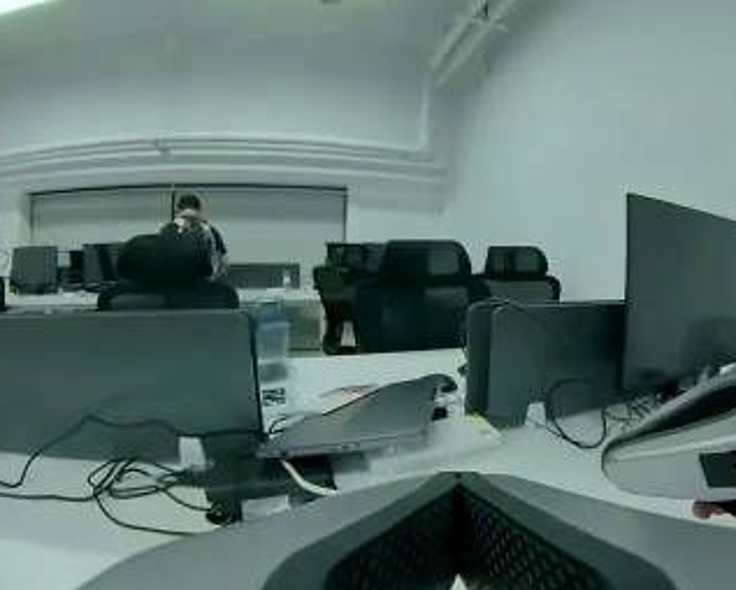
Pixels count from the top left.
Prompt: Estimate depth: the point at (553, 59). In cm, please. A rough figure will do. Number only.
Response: 180

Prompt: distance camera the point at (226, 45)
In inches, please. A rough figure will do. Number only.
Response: 117

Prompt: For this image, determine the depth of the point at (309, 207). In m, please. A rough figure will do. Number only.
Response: 3.74

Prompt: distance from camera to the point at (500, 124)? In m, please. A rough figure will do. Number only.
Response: 2.51

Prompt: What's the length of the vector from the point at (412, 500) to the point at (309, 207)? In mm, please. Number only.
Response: 3837

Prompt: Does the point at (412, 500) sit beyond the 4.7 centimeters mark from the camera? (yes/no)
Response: Yes

